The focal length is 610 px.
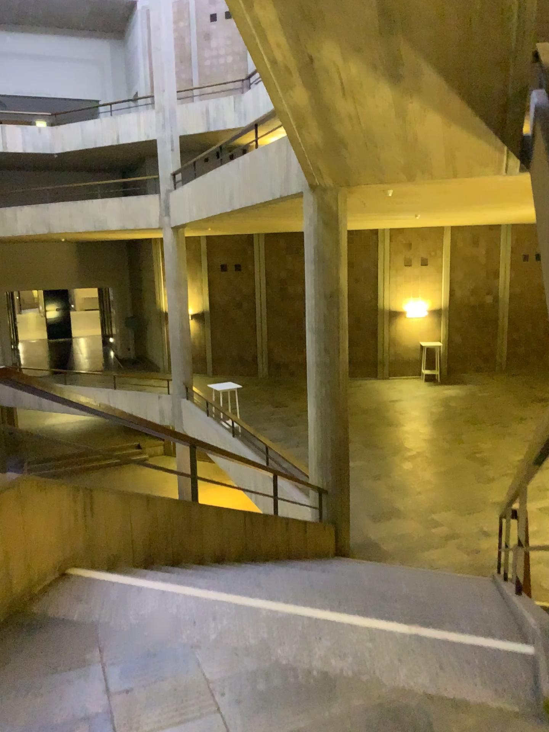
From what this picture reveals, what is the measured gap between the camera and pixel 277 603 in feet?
7.91

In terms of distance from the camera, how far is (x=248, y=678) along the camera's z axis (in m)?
1.97

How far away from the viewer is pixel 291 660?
2.05 m

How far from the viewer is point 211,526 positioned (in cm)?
425

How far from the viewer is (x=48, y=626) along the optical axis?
7.50 ft

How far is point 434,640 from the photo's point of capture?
2143 millimetres

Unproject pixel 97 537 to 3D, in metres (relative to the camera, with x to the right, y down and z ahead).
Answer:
(-0.86, 0.87, 2.96)

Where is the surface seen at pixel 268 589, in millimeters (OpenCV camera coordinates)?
(-21, 1058, 2785)

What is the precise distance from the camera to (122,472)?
3.31 metres

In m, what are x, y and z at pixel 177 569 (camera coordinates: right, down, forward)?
(-0.51, 1.12, 3.22)

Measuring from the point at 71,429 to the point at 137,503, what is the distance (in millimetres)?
664

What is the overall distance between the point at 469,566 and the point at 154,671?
3148 mm

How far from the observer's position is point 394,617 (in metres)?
2.30

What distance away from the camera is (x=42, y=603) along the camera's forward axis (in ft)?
8.00
